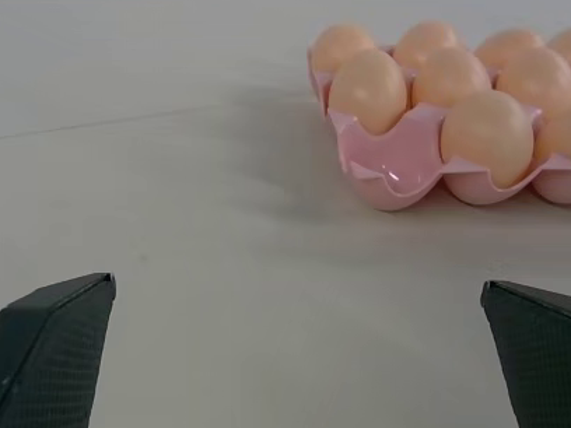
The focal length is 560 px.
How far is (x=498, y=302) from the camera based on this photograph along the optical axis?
9.9 cm

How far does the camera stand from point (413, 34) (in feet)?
1.04

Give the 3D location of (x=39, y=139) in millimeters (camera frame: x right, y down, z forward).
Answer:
(-131, -40, 290)

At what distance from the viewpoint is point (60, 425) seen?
7.2 cm

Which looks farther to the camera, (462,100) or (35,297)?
(462,100)

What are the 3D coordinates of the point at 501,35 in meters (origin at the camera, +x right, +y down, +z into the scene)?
(0.121, -0.100, 0.324)

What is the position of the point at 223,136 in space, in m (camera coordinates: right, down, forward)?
(-0.035, -0.043, 0.312)

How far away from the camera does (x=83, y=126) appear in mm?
305

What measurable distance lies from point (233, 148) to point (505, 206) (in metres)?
0.14

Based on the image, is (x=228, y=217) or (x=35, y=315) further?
(x=228, y=217)

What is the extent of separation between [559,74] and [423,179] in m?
0.09

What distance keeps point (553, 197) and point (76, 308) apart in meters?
0.25

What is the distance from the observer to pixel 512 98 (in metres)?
0.26

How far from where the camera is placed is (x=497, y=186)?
255 millimetres

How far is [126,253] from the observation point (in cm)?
22.4

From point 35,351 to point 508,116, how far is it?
0.24 meters

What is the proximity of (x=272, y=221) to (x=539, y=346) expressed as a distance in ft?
0.58

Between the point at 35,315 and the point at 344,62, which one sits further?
the point at 344,62

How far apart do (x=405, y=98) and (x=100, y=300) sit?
8.70 inches

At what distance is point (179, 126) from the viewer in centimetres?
31.5

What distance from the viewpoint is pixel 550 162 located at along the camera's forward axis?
0.823ft
